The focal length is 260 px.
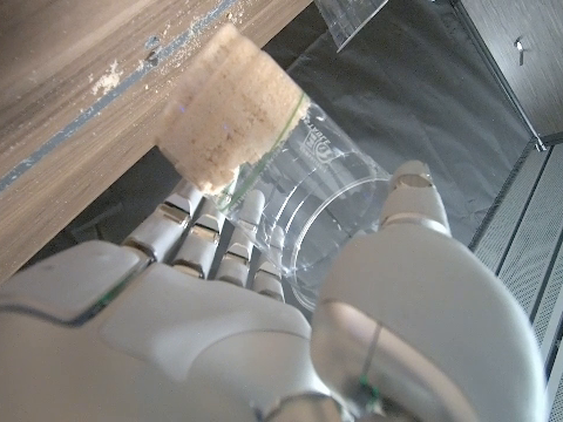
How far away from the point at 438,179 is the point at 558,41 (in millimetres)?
1557

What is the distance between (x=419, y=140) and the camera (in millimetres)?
812

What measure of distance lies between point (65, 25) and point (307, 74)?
59.5cm

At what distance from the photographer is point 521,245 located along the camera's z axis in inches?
62.15

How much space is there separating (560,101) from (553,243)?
0.900 m

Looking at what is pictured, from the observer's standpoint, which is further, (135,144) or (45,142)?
(135,144)

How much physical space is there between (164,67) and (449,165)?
865mm

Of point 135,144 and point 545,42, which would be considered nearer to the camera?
point 135,144

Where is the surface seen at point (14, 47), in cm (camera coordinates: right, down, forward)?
(-14.2, -8.0, 13.0)

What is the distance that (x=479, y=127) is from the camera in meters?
0.927

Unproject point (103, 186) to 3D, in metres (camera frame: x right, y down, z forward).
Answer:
(-0.311, -0.039, 0.432)

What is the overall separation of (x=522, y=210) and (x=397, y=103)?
1.519 meters

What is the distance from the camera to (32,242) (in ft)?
1.147

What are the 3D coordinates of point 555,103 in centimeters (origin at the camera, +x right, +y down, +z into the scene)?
(172.2, -62.4, 182.2)

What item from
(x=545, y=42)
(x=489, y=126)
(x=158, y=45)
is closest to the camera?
(x=158, y=45)

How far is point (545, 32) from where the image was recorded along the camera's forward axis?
163.2 centimetres

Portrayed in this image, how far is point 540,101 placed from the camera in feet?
6.059

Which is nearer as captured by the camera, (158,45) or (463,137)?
(158,45)

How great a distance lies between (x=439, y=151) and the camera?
0.844m

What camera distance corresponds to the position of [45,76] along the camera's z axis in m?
0.161

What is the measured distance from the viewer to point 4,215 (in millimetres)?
237

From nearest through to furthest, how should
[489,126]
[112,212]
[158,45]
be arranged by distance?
1. [158,45]
2. [112,212]
3. [489,126]

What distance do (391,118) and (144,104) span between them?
0.667 m
